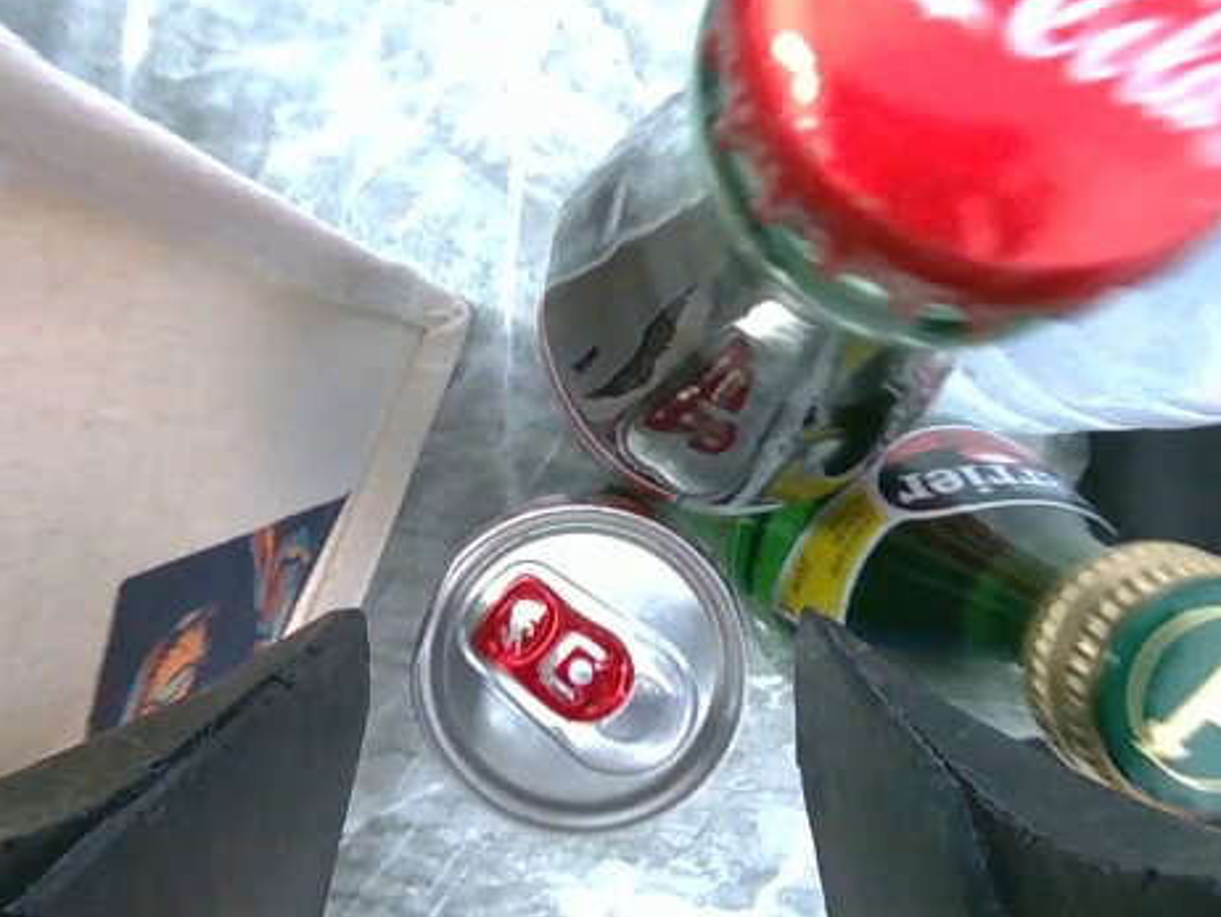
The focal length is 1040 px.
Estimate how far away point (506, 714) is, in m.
0.160
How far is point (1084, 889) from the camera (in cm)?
5.6
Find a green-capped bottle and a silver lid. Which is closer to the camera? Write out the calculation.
Green-capped bottle: at (1182, 680), depth: about 10.3 cm
Silver lid: at (577, 680), depth: about 15.9 cm
Compare the depths: 10.3 < 15.9
Closer to the camera: green-capped bottle
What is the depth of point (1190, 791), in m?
0.105
